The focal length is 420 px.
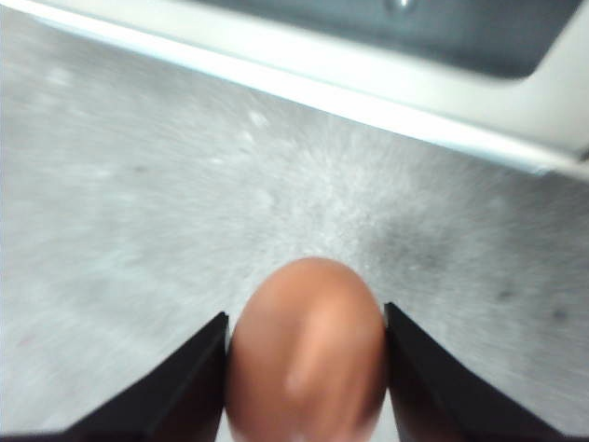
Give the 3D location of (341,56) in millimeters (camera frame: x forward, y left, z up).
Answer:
(152, -17, 59)

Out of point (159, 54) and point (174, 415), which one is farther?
point (159, 54)

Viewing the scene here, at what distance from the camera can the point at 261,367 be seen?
0.300 feet

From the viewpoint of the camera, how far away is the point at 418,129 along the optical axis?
6.98 inches

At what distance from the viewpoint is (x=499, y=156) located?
172 millimetres

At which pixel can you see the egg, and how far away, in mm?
(308,350), 90 mm

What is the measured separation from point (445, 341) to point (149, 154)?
17.9 centimetres

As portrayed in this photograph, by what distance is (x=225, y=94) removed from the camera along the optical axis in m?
0.229

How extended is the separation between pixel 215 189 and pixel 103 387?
0.116 metres

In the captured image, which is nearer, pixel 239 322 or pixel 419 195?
pixel 239 322

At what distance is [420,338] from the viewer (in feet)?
0.328

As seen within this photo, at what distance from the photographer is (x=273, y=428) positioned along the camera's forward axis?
8.7 cm

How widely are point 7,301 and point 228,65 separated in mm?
177

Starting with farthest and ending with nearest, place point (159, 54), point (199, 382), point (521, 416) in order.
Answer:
point (159, 54) → point (199, 382) → point (521, 416)

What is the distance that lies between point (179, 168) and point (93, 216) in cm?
5.5

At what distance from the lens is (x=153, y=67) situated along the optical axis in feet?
0.788

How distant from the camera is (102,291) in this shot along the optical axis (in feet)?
0.741

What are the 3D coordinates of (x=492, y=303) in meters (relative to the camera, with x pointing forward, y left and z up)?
(0.188, -0.089, -0.037)
